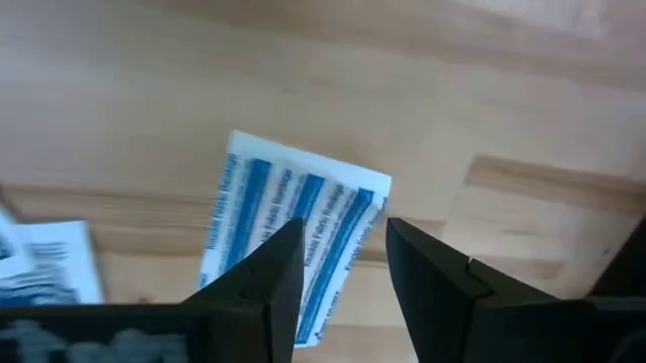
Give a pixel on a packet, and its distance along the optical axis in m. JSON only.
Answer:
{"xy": [264, 207], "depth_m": 0.115}

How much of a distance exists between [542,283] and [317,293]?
10.9 centimetres

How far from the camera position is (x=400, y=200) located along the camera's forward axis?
4.86 inches

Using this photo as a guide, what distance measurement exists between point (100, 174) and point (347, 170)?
8.0 centimetres

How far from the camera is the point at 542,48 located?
0.344 feet

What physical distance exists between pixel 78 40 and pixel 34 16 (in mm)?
10

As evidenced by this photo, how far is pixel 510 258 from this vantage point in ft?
0.476

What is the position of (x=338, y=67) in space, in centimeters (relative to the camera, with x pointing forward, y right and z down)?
(9.9, 0.5, -3.5)

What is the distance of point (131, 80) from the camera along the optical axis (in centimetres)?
9.3

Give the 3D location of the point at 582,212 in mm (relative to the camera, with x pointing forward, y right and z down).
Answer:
(139, 111, 13)

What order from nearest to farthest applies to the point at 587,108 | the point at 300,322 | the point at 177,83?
the point at 177,83 < the point at 587,108 < the point at 300,322

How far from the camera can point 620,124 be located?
0.399ft

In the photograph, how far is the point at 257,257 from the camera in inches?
3.00

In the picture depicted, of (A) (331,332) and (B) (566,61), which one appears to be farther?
(A) (331,332)

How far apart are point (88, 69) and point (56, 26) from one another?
12 millimetres

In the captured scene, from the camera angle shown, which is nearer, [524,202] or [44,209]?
[44,209]

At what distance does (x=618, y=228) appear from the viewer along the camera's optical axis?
0.479 feet

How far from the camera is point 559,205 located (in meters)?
0.135
